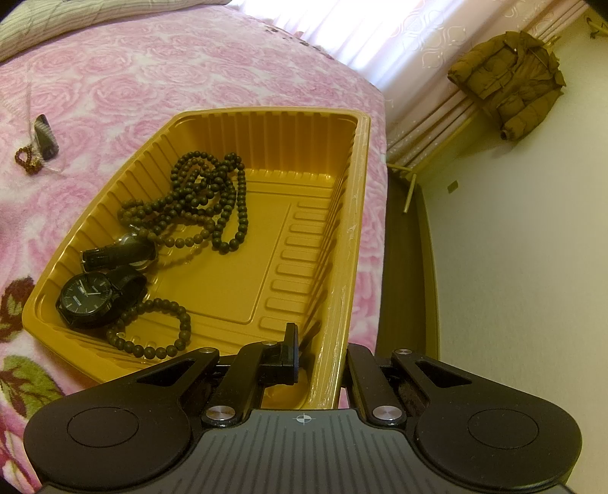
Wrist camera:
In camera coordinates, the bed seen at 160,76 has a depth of 37.9 centimeters.
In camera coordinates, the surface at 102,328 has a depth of 15.7 centimeters.
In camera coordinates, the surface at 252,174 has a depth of 28.4 centimeters.
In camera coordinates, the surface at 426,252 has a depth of 162.8 centimeters.
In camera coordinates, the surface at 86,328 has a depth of 14.4 centimeters.
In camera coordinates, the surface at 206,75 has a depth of 45.5 centimeters.
